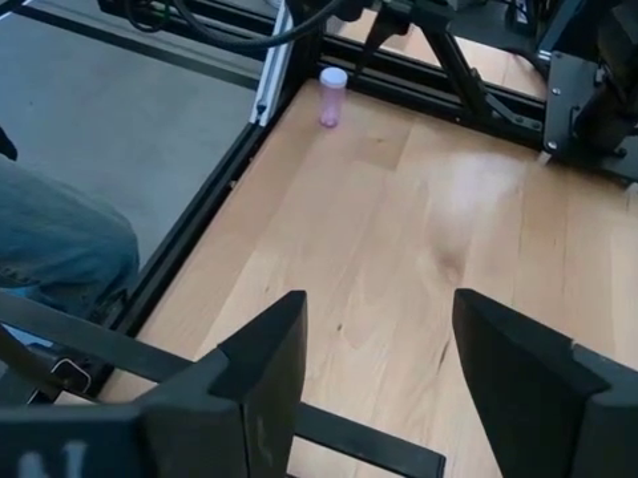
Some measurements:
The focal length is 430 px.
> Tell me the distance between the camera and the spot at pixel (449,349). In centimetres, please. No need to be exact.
35cm
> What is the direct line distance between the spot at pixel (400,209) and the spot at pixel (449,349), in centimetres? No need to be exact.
15cm
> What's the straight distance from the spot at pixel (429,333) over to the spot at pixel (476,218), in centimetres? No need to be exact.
14cm
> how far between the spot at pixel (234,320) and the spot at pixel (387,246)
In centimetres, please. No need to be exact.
16cm
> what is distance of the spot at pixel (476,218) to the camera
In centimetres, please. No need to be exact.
44cm
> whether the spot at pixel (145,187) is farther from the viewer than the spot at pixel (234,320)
yes
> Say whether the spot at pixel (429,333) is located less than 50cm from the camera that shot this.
yes
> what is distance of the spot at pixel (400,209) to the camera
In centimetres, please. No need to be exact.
44cm
